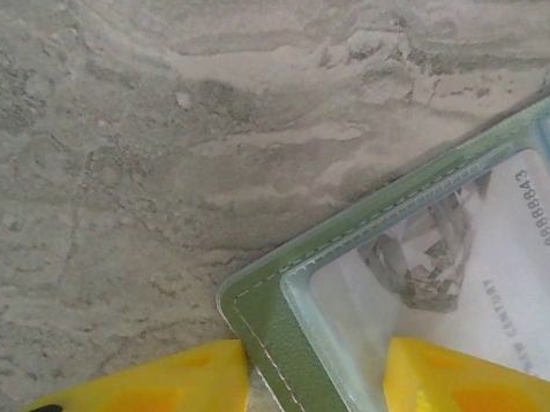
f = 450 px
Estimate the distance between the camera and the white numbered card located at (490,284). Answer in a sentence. That's 3.6 in.
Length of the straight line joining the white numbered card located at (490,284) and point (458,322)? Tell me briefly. About 0.4 in apart.
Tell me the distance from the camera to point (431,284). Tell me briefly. 3.6 in.
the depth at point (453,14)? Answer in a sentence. It's roughly 3.4 in from the lens.
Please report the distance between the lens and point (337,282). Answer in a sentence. Point (337,282) sits about 3.6 in away.
